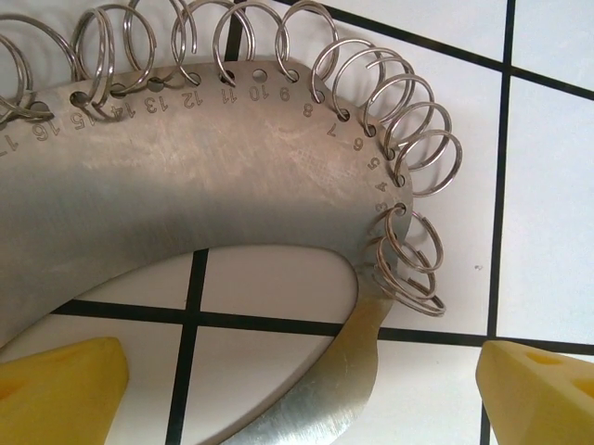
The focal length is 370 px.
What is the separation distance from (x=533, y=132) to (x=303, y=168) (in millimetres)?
92

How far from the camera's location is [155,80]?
10.2 centimetres

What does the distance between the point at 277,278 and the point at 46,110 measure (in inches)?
2.98

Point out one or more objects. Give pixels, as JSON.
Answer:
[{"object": "keyring", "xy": [228, 79]}]

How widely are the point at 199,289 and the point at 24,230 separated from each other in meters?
0.046

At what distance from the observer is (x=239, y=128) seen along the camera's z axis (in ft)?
0.352

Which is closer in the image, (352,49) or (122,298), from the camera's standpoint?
(122,298)

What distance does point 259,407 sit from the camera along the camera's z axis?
0.103 meters

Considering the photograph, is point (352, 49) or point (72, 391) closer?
point (72, 391)

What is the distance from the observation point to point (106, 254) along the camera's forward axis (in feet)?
0.313

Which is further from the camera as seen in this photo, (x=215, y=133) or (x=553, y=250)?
(x=553, y=250)

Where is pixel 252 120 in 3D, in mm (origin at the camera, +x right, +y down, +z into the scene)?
(-12, -31, 108)

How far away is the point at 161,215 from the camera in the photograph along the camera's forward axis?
10.0cm

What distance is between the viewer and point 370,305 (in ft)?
0.374

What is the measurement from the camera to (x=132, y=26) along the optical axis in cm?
10.1

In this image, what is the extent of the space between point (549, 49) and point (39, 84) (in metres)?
0.175

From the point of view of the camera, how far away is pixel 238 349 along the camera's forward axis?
10.3 cm

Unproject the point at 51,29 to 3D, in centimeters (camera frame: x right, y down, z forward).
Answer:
(-6.4, -5.1, 9.5)
